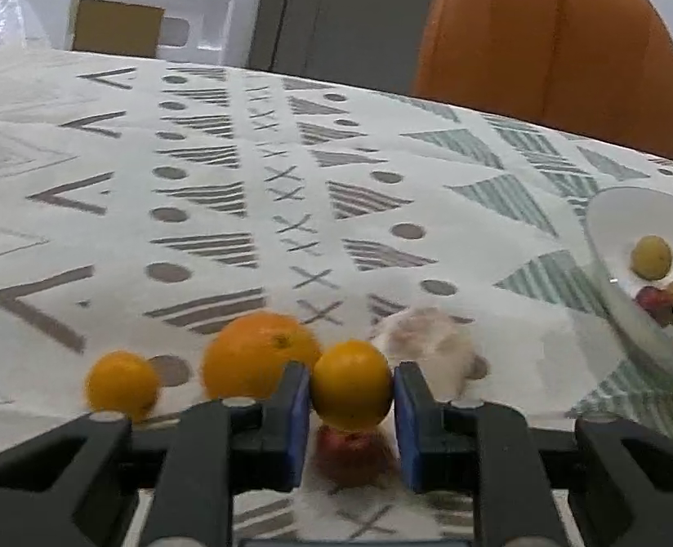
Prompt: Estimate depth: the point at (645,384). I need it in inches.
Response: The z-distance from the camera to the point at (645,384) is 10.2 inches.

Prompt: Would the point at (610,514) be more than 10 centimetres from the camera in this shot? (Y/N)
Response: N

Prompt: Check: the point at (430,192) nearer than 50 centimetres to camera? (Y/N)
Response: Y

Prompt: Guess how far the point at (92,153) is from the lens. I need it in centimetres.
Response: The point at (92,153) is at a depth of 31.3 centimetres.

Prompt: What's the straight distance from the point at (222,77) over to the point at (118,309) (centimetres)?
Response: Between the point at (222,77) and the point at (118,309), the distance is 27.4 centimetres.

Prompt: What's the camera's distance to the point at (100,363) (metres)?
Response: The range from the camera to the point at (100,363) is 0.183 metres.

